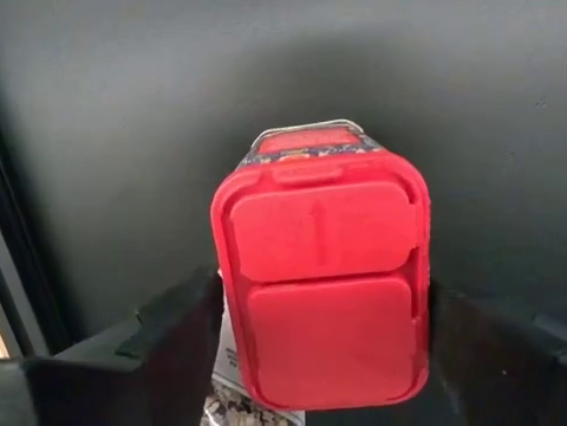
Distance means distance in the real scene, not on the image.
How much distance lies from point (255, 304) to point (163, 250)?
0.100 meters

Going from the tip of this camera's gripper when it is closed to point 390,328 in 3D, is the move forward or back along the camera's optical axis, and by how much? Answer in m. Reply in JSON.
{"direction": "back", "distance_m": 0.019}

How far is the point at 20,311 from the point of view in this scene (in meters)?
0.181

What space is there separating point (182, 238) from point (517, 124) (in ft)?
0.498

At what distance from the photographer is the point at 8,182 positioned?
0.168 metres

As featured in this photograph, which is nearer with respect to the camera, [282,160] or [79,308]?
[282,160]

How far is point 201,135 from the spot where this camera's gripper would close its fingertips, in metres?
0.087

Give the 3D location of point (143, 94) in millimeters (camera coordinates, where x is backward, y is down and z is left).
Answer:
(-158, -49, 58)

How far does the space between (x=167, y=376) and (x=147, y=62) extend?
0.131 meters

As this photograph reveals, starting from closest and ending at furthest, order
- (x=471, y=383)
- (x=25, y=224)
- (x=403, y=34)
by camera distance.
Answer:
1. (x=471, y=383)
2. (x=403, y=34)
3. (x=25, y=224)

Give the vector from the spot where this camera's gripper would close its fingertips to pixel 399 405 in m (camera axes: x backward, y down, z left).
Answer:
(-0.094, 0.083, -0.053)

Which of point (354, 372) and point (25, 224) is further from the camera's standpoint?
point (25, 224)

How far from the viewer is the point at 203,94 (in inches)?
6.20

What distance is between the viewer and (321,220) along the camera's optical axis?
0.085m

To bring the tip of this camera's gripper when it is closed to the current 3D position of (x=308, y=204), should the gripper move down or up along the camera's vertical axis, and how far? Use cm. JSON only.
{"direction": "up", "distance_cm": 2.2}

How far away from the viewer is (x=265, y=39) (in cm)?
15.0

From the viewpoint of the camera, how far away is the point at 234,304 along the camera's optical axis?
92mm

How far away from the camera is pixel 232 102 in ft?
0.517

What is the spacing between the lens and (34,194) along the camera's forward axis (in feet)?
0.562

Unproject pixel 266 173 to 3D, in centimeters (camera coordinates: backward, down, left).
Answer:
(-8.5, -0.9, 0.4)

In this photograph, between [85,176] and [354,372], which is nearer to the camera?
[354,372]

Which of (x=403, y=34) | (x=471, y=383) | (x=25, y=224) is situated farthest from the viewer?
(x=25, y=224)

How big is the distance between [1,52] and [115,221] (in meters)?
0.080

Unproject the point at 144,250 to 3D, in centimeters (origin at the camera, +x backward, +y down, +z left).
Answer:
(-17.8, 1.7, 6.5)

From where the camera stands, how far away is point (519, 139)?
15.8cm

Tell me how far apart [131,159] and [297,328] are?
4.46 inches

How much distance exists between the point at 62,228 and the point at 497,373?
17.9cm
